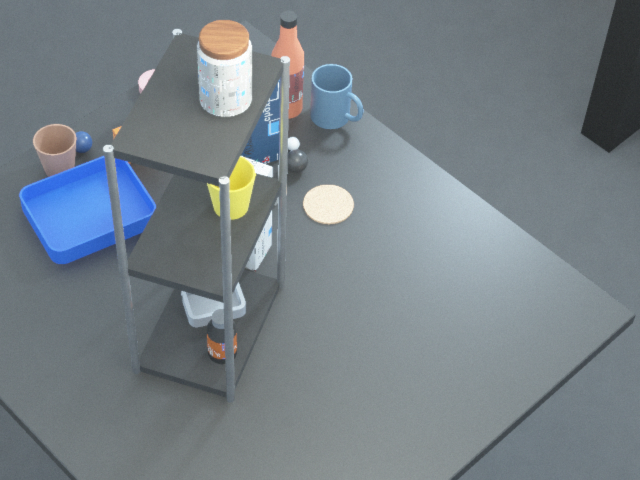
> Between the cup at (55, 148) and the coaster at (328, 204), how far is it? Answer in feet.
1.7 feet
> Could you estimate how far the coaster at (328, 204) is from the camera? Answer in feet.
8.0 feet
> From where this photo was taken, how far away is the mug at (332, 97)? Answer in feet.
8.2 feet
> Measure the mug at (332, 97) to the ball at (297, 161), straight line. Answer in feet.
0.5 feet
> If I'm looking through this camera, how far away is the cup at (55, 148)? Answer in feet.
8.1 feet
> Which is the closer of the two, the spot at pixel (144, 203) or the spot at pixel (74, 114)?
The spot at pixel (144, 203)
> depth from camera for the ball at (297, 161)
Answer in feet.
8.1 feet
